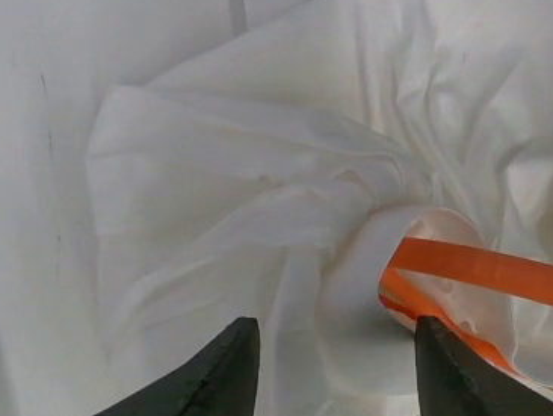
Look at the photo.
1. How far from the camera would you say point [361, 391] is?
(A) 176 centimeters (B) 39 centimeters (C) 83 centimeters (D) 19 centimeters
D
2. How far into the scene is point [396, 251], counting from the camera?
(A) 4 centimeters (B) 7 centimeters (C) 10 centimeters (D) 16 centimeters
D
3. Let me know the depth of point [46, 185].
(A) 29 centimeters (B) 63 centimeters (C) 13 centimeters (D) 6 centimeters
A
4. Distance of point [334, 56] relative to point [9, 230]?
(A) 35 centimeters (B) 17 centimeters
B
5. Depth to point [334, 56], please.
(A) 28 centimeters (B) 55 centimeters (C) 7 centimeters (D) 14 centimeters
A
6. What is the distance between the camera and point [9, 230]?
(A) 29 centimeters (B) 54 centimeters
A
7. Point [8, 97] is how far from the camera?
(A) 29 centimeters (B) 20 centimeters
A
